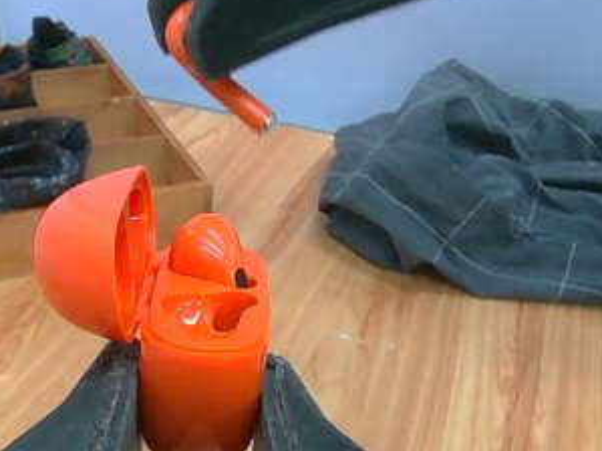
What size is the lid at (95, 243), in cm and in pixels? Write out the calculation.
Actual span ~ 2.7 cm
Edges: (75, 325), (113, 171)
Span in the image = sqrt((113 - 75)**2 + (325 - 171)**2) = 159 px
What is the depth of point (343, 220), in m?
0.582
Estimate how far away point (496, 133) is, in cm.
61.2
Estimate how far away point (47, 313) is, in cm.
51.5
